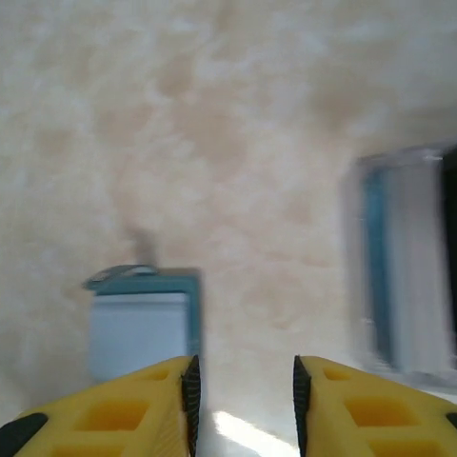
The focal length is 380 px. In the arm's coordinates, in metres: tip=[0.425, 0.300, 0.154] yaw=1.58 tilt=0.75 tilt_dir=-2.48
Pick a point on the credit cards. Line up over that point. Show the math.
Credit cards: at (453, 267)
Spot straight below the gripper: (364, 320)
Error right in the picture ~ 0.047 m
Error up in the picture ~ 0.028 m
Picture right, in the arm's axes = (cos(yaw), sin(yaw)) = (cos(1.58), sin(1.58)) = (-0.009, 1.000)
Picture up, in the arm's axes = (-sin(yaw), cos(yaw)) = (-1.000, -0.009)
Move = error right * picture right + error up * picture up = 0.047 * (-0.009, 1.000) + 0.028 * (-1.000, -0.009) = (-0.028, 0.047) m
New position = tip + move = (0.425, 0.300) + (-0.028, 0.047) = (0.397, 0.347) m
Distance to move = sqrt((-0.028)**2 + 0.047**2) = 0.055 m
Already lined up (within 0.02 m)? 0.055 >= 0.02, so no
